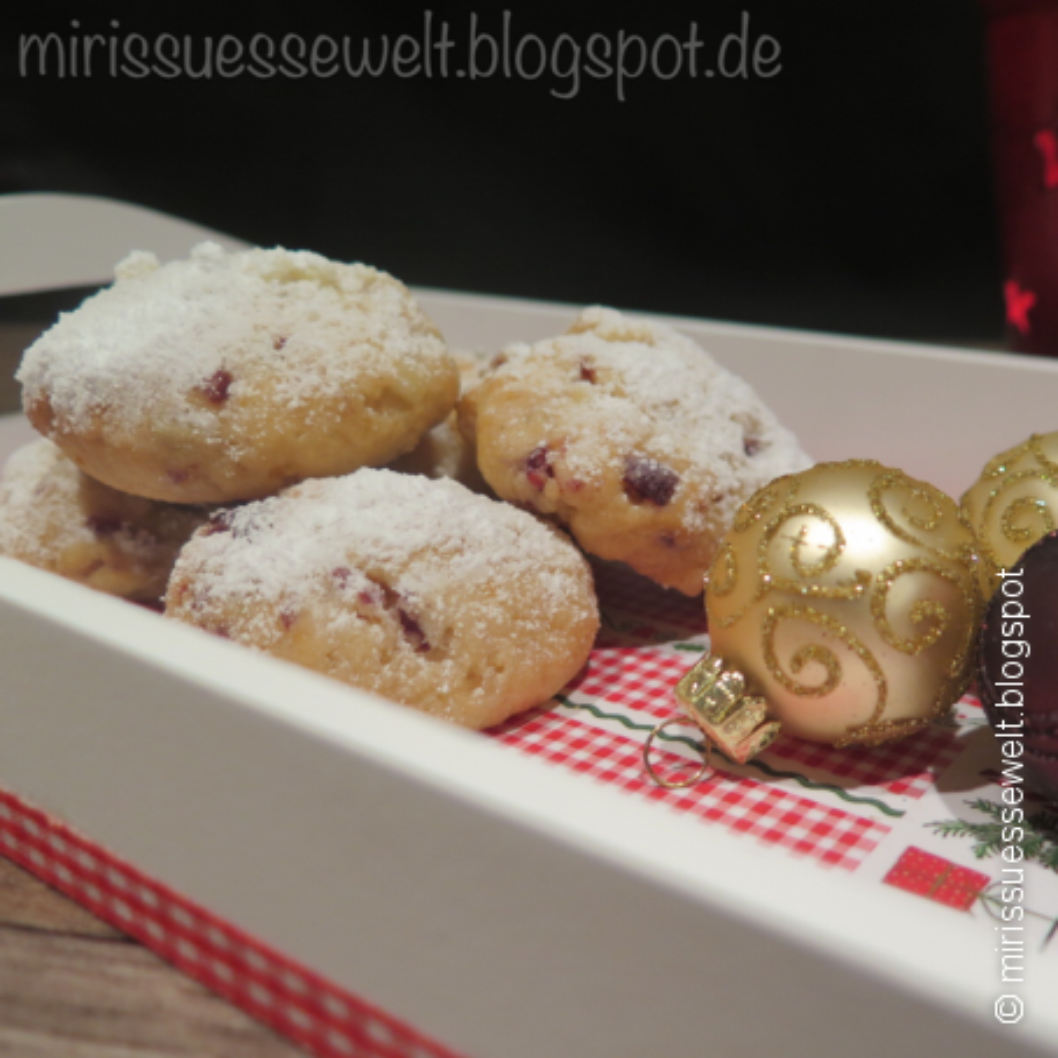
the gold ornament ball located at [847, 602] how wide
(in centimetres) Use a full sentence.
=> Measured across, the gold ornament ball located at [847, 602] comes to 3.8 centimetres.
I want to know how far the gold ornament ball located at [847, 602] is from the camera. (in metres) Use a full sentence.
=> The distance between the lens and the gold ornament ball located at [847, 602] is 0.208 metres.
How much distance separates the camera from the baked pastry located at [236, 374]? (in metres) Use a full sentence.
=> Measured from the camera, the baked pastry located at [236, 374] is 0.238 metres away.
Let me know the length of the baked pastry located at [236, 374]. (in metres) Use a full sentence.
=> The overall length of the baked pastry located at [236, 374] works out to 0.065 metres.
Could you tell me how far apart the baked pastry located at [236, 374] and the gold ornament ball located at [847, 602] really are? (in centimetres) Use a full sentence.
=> The direct distance between the baked pastry located at [236, 374] and the gold ornament ball located at [847, 602] works out to 9.7 centimetres.
